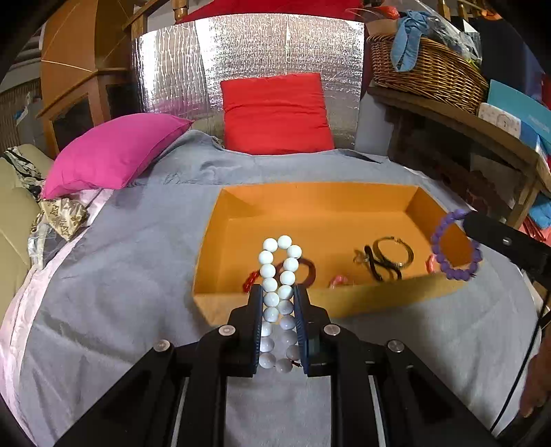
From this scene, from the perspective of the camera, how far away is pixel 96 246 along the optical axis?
31.5cm

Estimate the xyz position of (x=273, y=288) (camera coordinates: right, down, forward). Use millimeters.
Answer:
(-1, 31, 123)

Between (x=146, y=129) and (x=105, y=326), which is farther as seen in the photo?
(x=146, y=129)

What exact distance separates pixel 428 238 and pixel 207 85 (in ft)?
3.035

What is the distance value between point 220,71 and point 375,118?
2.483ft

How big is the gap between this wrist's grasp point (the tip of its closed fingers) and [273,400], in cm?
12.0

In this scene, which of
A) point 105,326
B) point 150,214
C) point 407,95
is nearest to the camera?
point 105,326

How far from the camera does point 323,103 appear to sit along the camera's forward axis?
2.341 ft

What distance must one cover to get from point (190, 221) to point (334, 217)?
257mm

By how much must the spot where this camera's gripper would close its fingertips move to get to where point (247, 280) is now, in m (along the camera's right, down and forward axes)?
(-0.034, 0.020, 0.123)

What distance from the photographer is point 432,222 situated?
300mm

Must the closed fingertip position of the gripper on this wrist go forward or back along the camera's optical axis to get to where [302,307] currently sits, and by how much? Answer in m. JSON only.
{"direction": "back", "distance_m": 0.031}

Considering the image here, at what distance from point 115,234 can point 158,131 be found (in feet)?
0.926

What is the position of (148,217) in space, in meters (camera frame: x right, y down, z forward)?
(-0.257, -0.037, 0.374)

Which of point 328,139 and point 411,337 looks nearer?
point 411,337

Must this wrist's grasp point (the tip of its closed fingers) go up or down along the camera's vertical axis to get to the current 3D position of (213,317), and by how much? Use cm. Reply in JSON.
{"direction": "down", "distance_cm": 4.8}

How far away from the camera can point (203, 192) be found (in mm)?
434

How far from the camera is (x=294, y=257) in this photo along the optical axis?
0.139 m

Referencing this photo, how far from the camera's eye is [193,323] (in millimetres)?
217

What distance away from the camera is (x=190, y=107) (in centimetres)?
73.8

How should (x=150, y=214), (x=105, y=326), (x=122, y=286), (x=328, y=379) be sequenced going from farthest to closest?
(x=150, y=214) → (x=122, y=286) → (x=105, y=326) → (x=328, y=379)

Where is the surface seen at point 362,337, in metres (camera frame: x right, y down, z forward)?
(0.093, 0.109, 0.195)

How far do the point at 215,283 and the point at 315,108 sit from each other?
743 mm

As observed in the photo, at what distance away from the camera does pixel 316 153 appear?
61.2 centimetres

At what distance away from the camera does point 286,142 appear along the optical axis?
26.67 inches

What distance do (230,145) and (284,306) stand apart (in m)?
0.681

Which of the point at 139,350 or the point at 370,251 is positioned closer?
the point at 139,350
